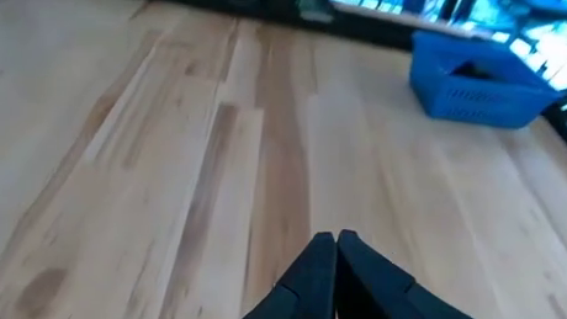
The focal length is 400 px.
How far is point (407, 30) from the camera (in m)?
0.619
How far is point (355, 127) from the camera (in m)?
0.410
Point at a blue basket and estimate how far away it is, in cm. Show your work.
Position in the image: (503, 101)
Edge pixels: (411, 72), (557, 92)
Size in pixels = √((557 - 411)² + (92 - 72)²) = 147 px
Real size ≈ 16.2 cm
Distance = focal length × real size / size in pixels = 400 × 16.2 / 147 = 44.1 cm
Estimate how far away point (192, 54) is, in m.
0.451
